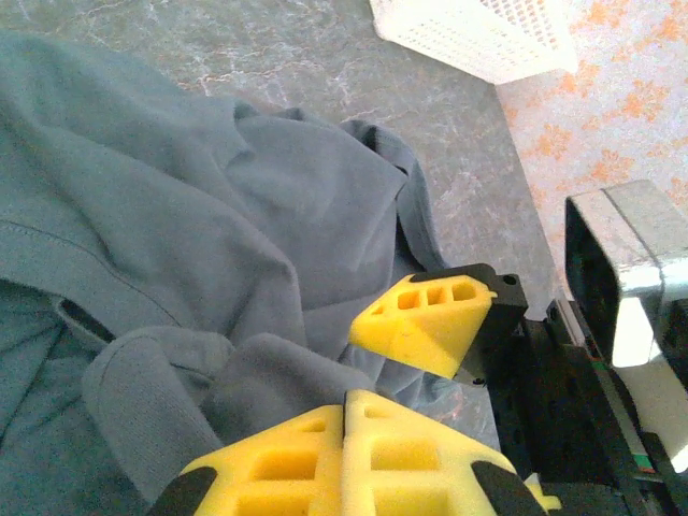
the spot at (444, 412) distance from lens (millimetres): 376
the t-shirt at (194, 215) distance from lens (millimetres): 213
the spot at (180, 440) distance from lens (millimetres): 135
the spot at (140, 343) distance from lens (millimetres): 155
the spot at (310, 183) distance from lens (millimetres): 269
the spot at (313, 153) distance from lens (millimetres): 274
